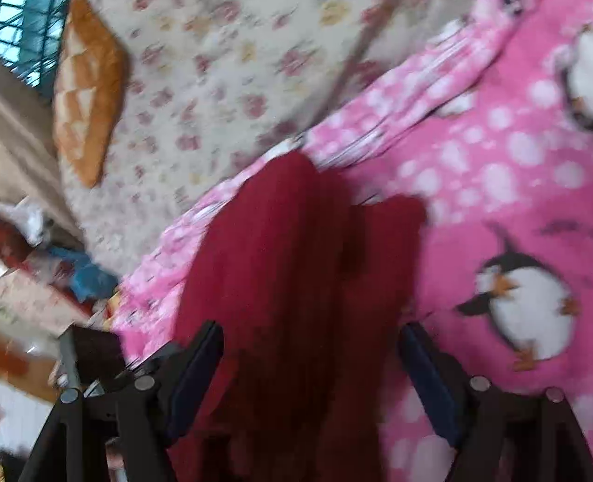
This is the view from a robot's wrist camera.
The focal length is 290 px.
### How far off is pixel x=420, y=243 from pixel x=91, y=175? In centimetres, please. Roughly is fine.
65

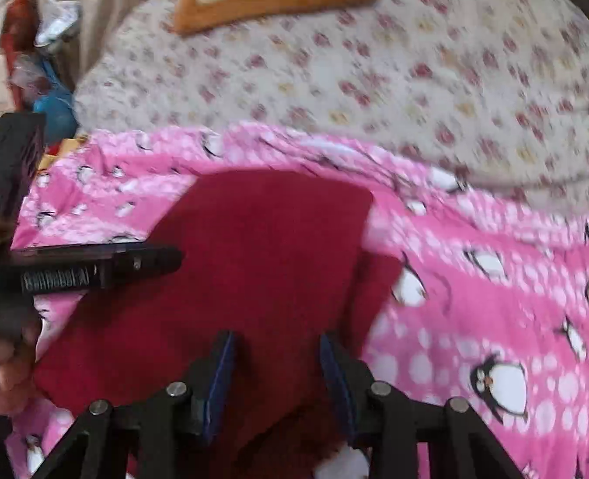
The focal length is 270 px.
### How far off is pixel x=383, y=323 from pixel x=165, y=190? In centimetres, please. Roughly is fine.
36

